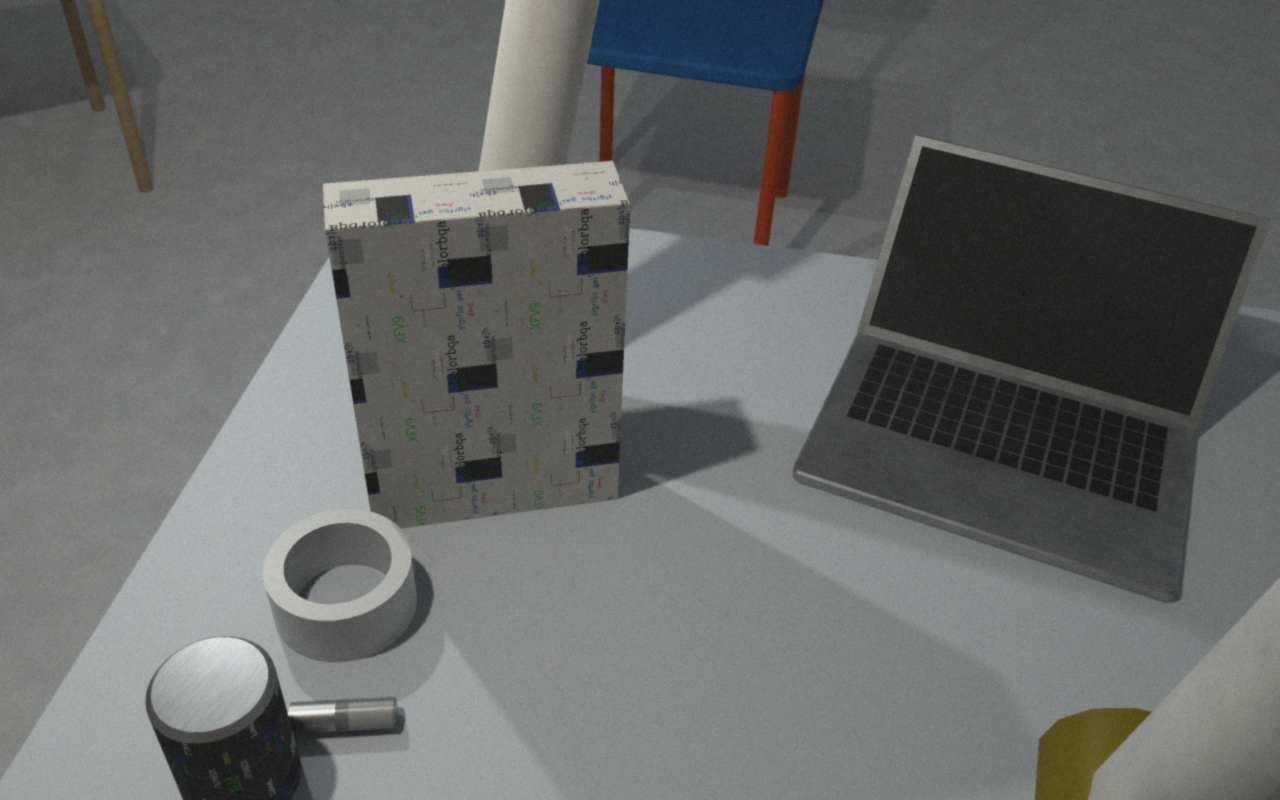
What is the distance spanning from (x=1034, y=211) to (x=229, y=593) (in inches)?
29.84

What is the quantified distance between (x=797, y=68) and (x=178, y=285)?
1.176 m

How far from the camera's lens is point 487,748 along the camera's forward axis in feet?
2.602

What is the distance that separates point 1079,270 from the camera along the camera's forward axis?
1.061m

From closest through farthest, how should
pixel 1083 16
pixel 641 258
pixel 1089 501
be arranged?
pixel 1089 501
pixel 641 258
pixel 1083 16

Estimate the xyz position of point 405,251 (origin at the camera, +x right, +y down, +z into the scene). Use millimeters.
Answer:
(-152, -96, 765)

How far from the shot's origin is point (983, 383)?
3.537 feet

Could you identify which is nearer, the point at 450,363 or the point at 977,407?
the point at 450,363

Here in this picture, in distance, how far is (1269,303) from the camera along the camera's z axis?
2266 millimetres

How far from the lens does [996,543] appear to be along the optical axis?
0.943m

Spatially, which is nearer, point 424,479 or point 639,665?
point 639,665

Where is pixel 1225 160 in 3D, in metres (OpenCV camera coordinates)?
(1.326, -0.542, 2.672)

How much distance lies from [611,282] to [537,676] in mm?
283

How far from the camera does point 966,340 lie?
1098 millimetres

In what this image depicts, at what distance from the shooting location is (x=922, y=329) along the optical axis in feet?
3.639

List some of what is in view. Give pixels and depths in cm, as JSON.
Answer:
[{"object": "laptop", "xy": [1037, 362], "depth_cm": 108.0}, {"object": "box", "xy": [483, 336], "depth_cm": 82.5}]

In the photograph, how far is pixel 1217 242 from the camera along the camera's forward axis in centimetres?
102.4

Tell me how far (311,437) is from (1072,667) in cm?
63.5
